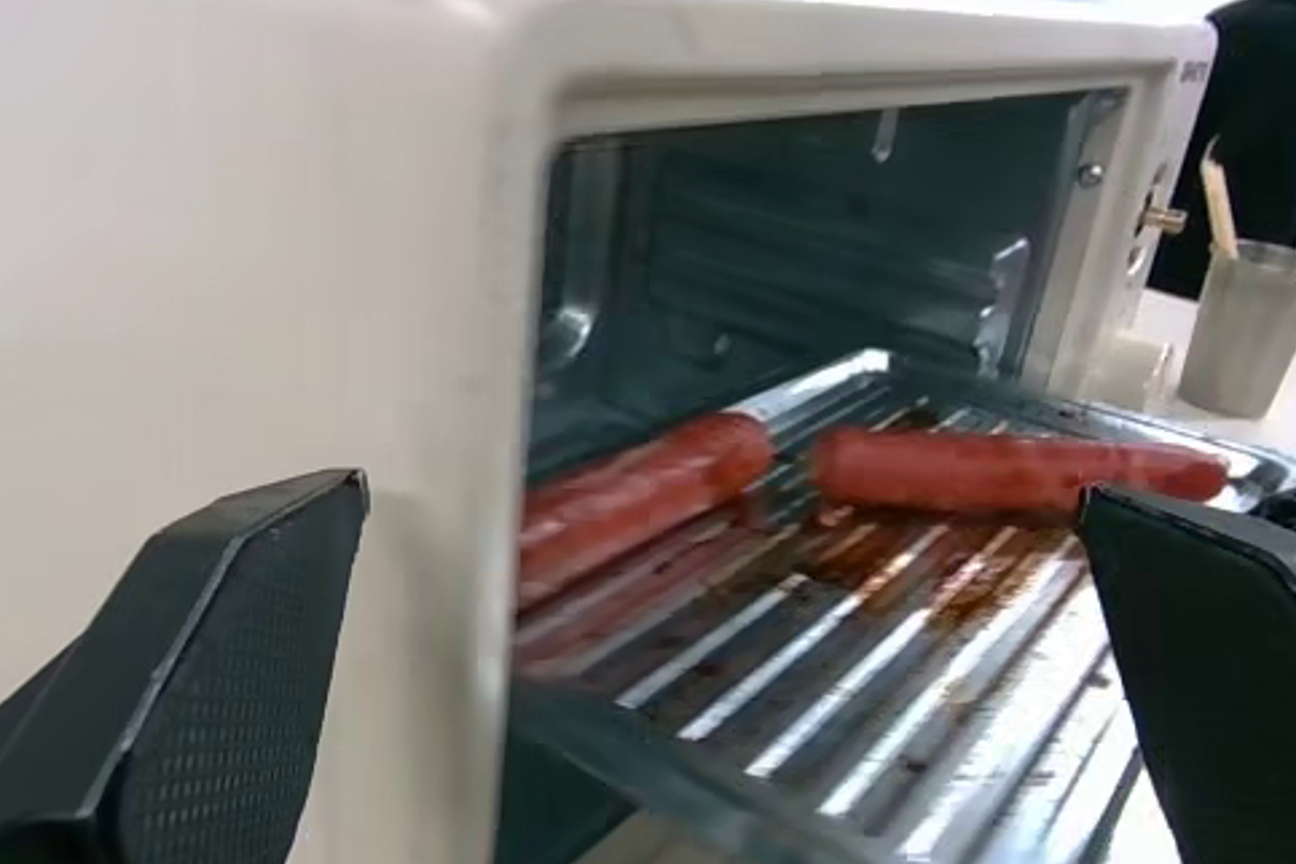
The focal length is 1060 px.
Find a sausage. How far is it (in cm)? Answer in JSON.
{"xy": [591, 516], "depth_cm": 22.6}
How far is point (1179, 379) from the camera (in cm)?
62.2
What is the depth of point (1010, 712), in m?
0.18
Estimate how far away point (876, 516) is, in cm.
25.2
